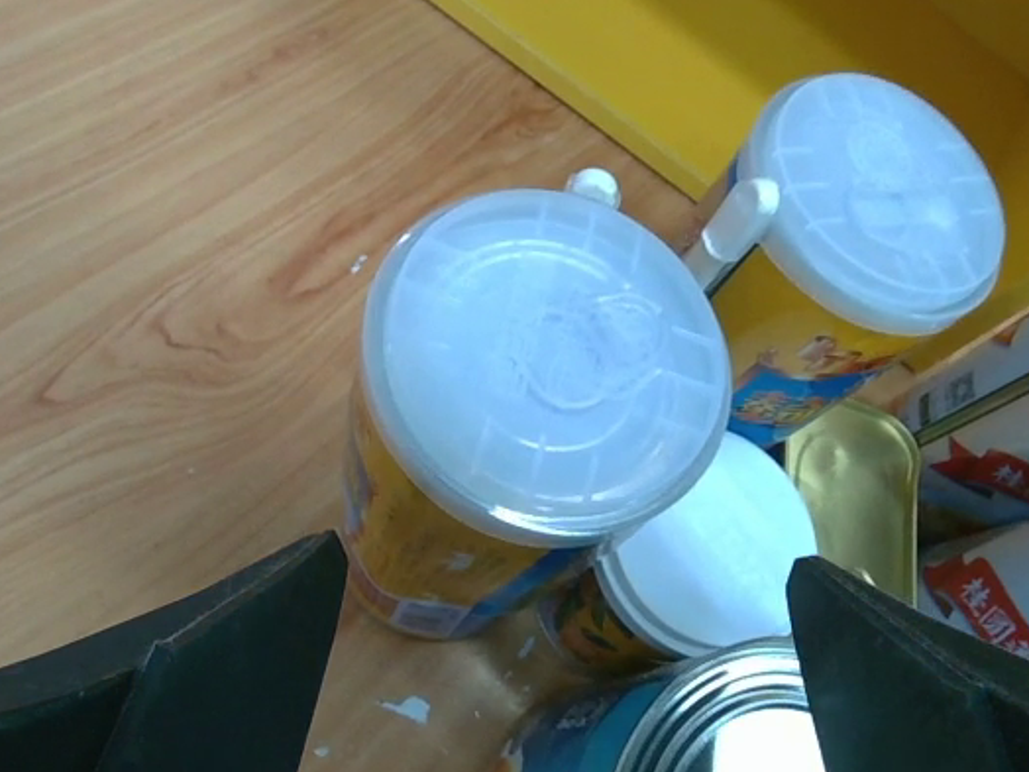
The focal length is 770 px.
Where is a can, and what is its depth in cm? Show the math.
Pixel: (880, 248)
Endpoints: (748, 137), (899, 355)
Span in the image = sqrt((899 - 748)**2 + (355 - 137)**2) = 265 px
Physical span ~ 6.0 cm
Distance = focal length * physical span / span in the image = 770 * 6.0 / 265 = 17.4 cm
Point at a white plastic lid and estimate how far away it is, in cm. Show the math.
Pixel: (548, 362)
Endpoints: (466, 201), (621, 527)
Span in the image = sqrt((621 - 466)**2 + (527 - 201)**2) = 361 px
Physical span ~ 6.3 cm
Distance = focal length * physical span / span in the image = 770 * 6.3 / 361 = 13.4 cm
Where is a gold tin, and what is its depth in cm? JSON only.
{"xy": [855, 464], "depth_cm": 26.1}
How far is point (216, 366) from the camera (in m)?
0.255
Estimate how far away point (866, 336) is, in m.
0.172
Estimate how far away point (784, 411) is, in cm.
21.3
